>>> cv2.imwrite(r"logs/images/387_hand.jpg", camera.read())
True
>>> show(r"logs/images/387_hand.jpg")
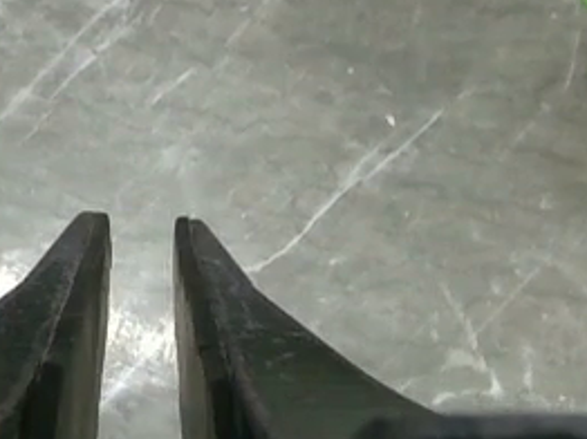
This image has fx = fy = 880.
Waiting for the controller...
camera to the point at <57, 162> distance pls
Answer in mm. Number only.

307

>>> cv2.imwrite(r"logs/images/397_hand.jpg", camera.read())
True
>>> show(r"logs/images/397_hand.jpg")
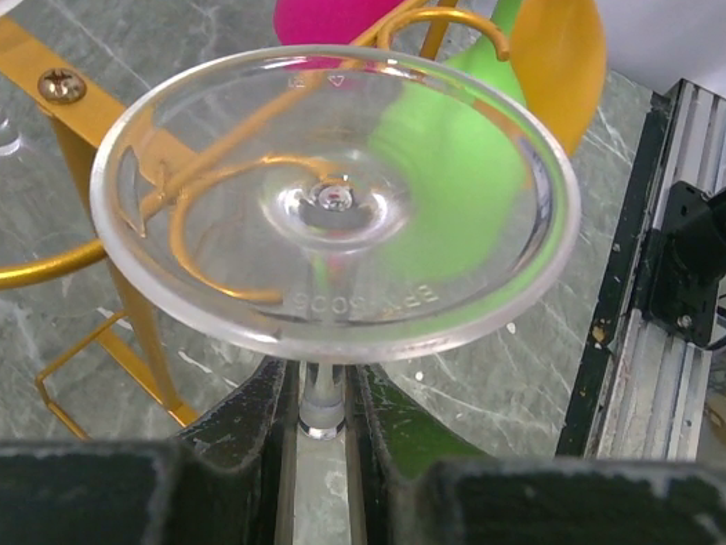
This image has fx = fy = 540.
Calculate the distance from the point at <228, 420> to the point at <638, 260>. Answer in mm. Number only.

601

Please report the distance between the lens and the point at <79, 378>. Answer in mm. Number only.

396

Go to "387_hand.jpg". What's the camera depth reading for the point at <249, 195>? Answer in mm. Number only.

315

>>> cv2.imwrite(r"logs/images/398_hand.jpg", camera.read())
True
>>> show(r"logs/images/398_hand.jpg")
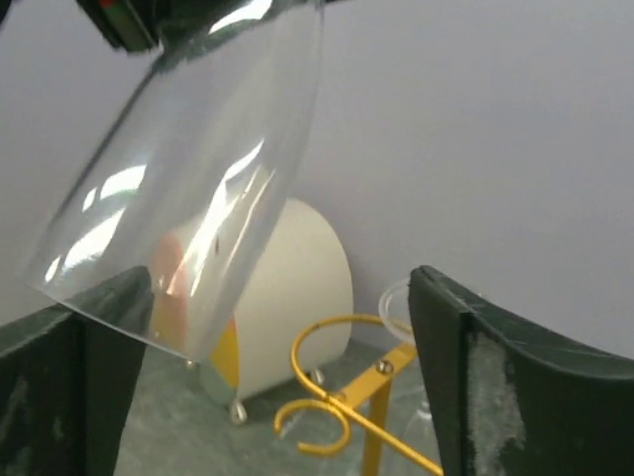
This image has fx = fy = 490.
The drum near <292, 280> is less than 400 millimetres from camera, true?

no

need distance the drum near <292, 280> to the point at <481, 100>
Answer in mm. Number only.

306

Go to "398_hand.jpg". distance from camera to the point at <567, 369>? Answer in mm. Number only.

74

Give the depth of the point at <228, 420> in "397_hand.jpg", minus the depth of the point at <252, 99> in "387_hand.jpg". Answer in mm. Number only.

-220

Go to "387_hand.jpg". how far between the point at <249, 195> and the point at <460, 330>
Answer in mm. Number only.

89

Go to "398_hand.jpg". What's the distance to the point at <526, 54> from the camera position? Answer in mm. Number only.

529

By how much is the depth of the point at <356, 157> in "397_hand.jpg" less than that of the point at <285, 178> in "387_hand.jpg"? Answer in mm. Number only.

220

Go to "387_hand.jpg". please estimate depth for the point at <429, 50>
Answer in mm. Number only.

308

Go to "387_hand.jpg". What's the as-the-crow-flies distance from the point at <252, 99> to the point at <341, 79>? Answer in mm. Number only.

32

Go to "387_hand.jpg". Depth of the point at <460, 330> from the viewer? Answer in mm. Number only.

331

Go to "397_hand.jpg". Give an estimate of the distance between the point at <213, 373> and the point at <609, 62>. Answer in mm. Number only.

682

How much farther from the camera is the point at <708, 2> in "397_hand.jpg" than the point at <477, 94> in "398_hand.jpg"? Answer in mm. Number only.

96

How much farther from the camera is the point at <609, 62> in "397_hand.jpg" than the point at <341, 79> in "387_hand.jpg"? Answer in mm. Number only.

459

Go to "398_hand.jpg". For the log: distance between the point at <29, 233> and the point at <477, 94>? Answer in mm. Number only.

572

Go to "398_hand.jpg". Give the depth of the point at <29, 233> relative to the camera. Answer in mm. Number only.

597

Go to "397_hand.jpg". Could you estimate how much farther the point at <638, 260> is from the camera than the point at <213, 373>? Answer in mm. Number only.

172

